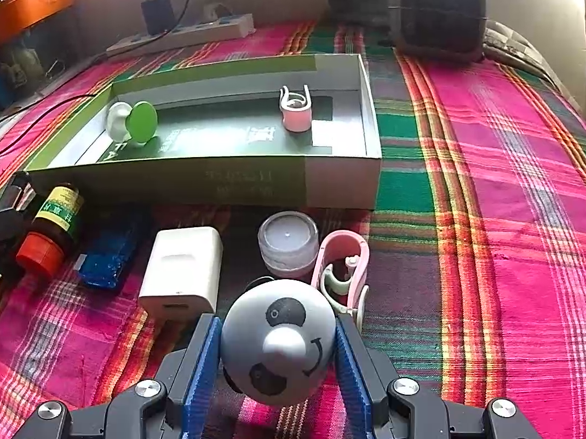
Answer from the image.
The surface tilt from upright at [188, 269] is 88 deg.
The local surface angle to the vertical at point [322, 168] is 1 deg.
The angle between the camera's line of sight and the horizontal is 46 deg.
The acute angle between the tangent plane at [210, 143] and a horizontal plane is 1 deg.
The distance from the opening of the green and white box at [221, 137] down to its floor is 3.3 centimeters.
